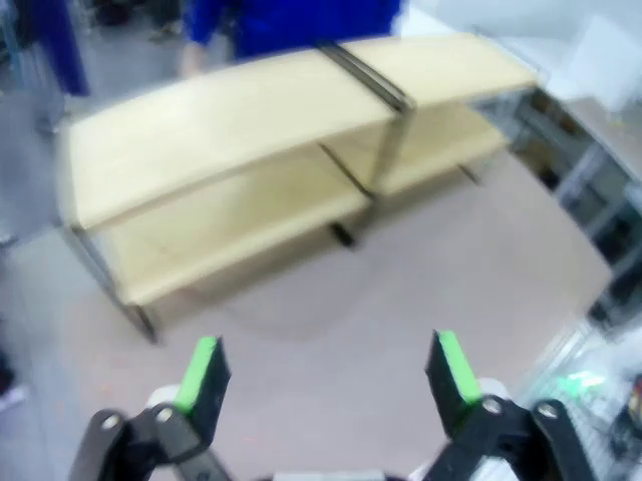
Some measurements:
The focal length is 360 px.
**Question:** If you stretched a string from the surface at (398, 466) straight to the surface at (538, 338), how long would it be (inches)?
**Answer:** 15.9

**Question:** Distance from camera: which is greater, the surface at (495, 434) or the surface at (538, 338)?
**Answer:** surface at (538, 338)

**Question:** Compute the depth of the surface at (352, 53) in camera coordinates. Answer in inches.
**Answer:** 19.6

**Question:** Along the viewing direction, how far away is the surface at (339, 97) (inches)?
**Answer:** 17.8

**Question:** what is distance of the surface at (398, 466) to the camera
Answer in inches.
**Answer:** 20.4

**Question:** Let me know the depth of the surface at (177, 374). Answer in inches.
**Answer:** 22.1

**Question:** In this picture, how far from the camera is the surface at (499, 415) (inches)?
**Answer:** 3.4

